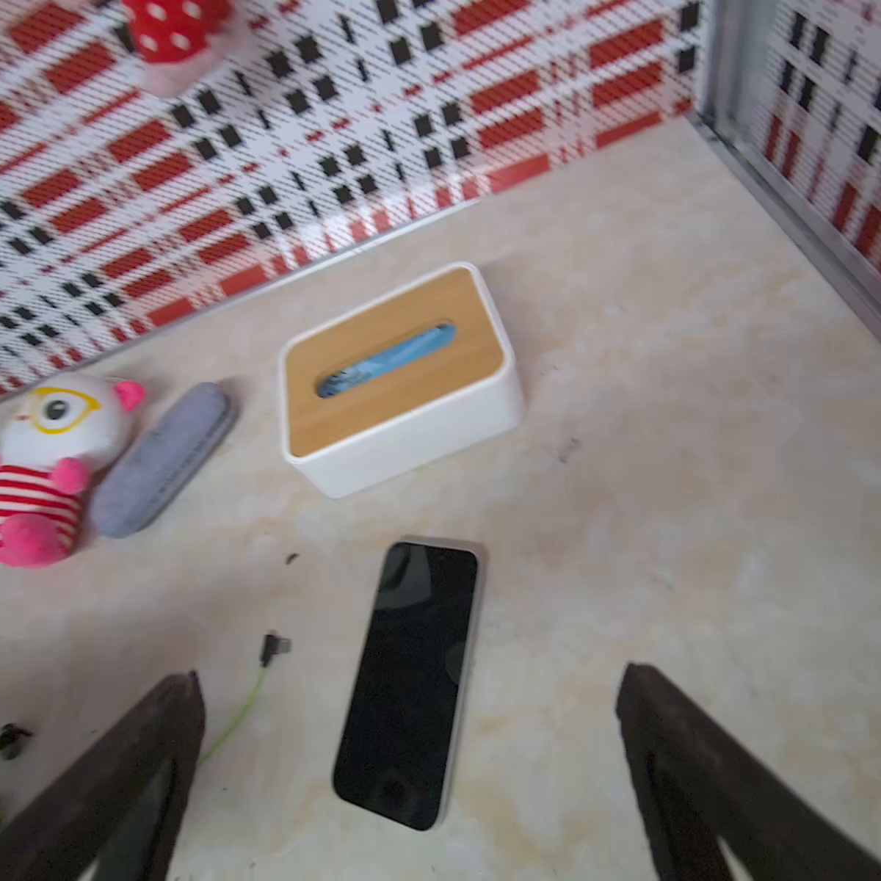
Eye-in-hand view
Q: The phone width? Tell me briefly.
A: About 6.9cm across.
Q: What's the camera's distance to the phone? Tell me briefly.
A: Roughly 29.8cm.
